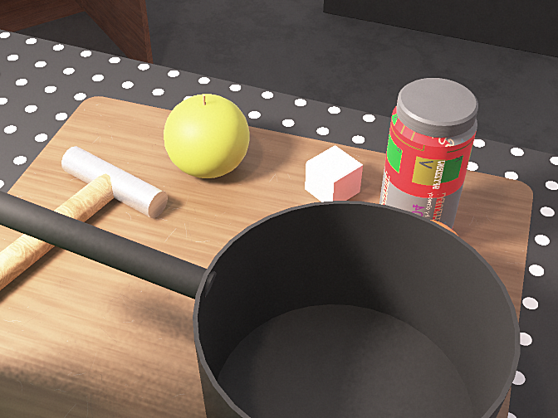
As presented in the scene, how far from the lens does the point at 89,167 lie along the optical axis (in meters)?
0.70

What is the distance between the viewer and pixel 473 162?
752mm

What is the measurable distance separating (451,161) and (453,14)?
1.57 metres

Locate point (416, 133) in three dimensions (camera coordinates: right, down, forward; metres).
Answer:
(0.104, -0.058, 0.582)

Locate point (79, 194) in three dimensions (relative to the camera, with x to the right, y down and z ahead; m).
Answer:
(-0.179, -0.013, 0.677)

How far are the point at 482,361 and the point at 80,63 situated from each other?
1.877 ft

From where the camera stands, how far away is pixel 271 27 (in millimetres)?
2124

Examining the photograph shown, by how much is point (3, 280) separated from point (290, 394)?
0.25 m

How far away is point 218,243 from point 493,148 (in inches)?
11.77

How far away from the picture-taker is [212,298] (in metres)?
0.51

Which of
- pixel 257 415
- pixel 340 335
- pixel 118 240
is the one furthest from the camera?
pixel 340 335

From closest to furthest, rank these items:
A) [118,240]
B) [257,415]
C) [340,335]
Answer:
1. [118,240]
2. [257,415]
3. [340,335]

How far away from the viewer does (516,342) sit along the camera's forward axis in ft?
1.51

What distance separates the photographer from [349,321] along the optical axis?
0.61 metres

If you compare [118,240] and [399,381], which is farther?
[399,381]

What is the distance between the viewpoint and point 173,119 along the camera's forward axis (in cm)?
69.3

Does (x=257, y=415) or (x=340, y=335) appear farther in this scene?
(x=340, y=335)

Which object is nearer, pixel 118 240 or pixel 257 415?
pixel 118 240

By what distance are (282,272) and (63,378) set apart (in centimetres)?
18.4

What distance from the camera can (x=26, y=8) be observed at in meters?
2.18

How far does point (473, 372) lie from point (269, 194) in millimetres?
259

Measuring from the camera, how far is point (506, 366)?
473 mm

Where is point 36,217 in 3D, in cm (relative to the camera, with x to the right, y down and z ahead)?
(-16.1, 0.6, 50.1)
